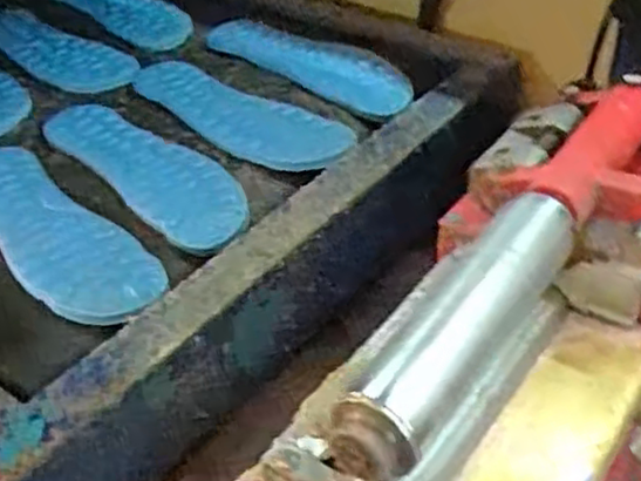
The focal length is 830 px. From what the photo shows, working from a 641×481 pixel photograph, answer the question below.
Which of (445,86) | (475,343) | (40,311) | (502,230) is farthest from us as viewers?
(445,86)

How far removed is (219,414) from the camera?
627mm

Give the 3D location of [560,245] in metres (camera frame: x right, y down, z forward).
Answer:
(0.114, 0.002, 0.394)

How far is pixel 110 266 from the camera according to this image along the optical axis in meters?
0.594

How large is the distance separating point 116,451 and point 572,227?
317 millimetres

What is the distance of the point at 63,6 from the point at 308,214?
0.512m

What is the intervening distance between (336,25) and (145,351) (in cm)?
52.3

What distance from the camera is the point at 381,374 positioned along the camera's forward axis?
1.079ft

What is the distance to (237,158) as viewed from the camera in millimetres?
706

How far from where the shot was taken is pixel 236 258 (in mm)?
597

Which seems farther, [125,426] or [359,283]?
[359,283]

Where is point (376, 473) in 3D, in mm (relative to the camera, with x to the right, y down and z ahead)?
(21, 87, 314)

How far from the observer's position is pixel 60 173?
714mm

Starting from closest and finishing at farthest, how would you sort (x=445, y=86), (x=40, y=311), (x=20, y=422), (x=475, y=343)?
(x=475, y=343) < (x=20, y=422) < (x=40, y=311) < (x=445, y=86)

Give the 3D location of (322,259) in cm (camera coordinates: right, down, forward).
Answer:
(0.2, 1.5, 62.5)

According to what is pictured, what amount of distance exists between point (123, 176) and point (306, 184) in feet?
0.513

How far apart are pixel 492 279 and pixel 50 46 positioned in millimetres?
660

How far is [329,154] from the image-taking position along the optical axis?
0.709m

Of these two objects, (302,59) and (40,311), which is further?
(302,59)

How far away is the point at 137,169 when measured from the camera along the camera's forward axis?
2.292ft

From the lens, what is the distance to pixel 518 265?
0.374 metres

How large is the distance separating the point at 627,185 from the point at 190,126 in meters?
0.440
